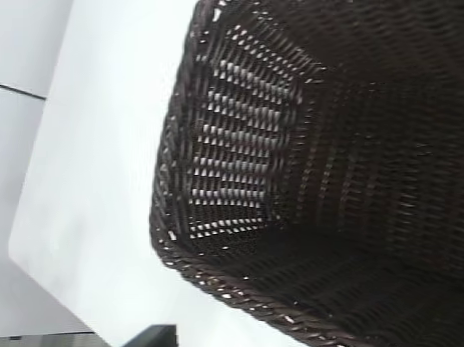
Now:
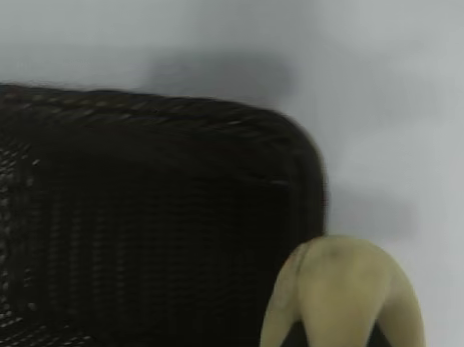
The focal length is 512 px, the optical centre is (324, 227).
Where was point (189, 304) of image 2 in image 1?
[438, 236]
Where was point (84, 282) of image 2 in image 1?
[333, 199]
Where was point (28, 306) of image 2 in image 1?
[275, 216]
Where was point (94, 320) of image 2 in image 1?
[335, 237]
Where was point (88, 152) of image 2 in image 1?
[365, 69]
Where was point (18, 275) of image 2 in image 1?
[273, 185]
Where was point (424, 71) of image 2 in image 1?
out of view
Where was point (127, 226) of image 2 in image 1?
[386, 148]
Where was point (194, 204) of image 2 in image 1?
out of view
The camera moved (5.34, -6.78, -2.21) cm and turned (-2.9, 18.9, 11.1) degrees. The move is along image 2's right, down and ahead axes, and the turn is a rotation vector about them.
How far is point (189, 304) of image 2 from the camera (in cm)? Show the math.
Match in image 1: (438, 236)
Lens distortion: small
Without the rotation = (438, 236) rotated by (2.9, -18.9, -11.1) degrees = (265, 205)
Disparity in y = 205 - 304 = -99 px
Pixels from centre = 205 - 227 = -22 px
Depth = (focal length * move down - pixels from centre * move ahead) / disparity = (512 * (-6.78) - (-22) * (-2.21)) / (-99) = (-3471.36 - 48.62) / (-99) = -3519.98 / (-99) = 35.6 cm
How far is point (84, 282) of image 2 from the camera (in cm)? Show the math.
Match in image 1: (333, 199)
Lens distortion: small
Without the rotation = (333, 199) rotated by (2.9, -18.9, -11.1) degrees = (151, 186)
Disparity in y = 186 - 282 = -96 px
Pixels from centre = 186 - 227 = -41 px
Depth = (focal length * move down - pixels from centre * move ahead) / disparity = (512 * (-6.78) - (-41) * (-2.21)) / (-96) = (-3471.36 - 90.61) / (-96) = -3561.97 / (-96) = 37.1 cm
